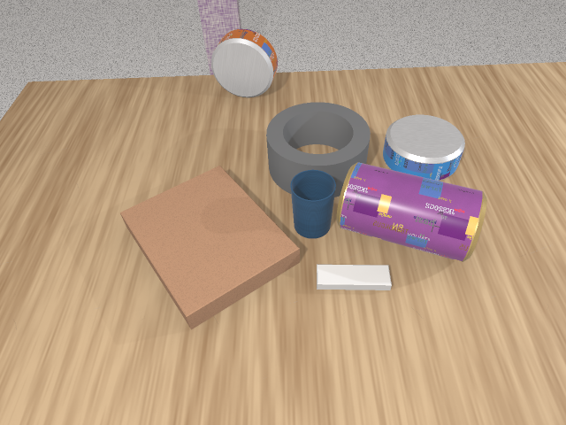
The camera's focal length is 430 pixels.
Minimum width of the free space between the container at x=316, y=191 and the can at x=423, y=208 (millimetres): 6 mm
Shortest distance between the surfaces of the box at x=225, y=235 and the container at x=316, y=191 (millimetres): 20 mm
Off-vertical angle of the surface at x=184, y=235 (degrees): 90 degrees
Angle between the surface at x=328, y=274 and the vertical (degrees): 90 degrees
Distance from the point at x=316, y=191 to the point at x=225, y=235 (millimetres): 101 mm
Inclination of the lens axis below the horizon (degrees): 47 degrees
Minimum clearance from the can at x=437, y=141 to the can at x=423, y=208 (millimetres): 42 mm
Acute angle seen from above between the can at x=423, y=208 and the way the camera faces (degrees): 66 degrees
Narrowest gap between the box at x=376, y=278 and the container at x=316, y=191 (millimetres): 37 mm
